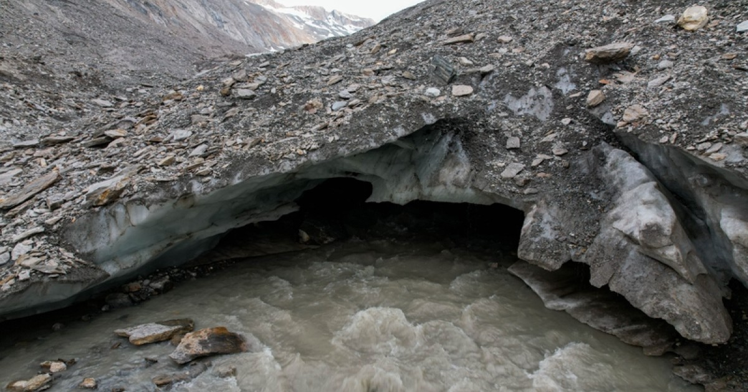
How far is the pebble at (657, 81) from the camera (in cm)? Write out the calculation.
Edges: (647, 86), (670, 75)
True span ≈ 26.4 cm
Span in the image = √((670 − 647)² + (86 − 75)²) = 25 px
Focal length ≈ 420 px
Depth = focal length × true span / span in the image = 420 × 26.4 / 25 = 443.5 cm
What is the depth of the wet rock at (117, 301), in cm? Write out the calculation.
Edges: (105, 302), (131, 298)
True span ≈ 30.5 cm
Span in the image = √((131 − 105)² + (302 − 298)²) = 26 px
Depth = focal length × true span / span in the image = 420 × 30.5 / 26 = 492.7 cm
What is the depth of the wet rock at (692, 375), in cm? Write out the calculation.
Edges: (676, 366), (709, 381)
True span ≈ 33.1 cm
Span in the image = √((709 − 676)² + (381 − 366)²) = 36 px
Depth = focal length × true span / span in the image = 420 × 33.1 / 36 = 386.2 cm
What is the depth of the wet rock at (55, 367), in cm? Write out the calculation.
Edges: (40, 365), (67, 365)
True span ≈ 24.9 cm
Span in the image = 67 − 40 = 27 px
Depth = focal length × true span / span in the image = 420 × 24.9 / 27 = 387.3 cm
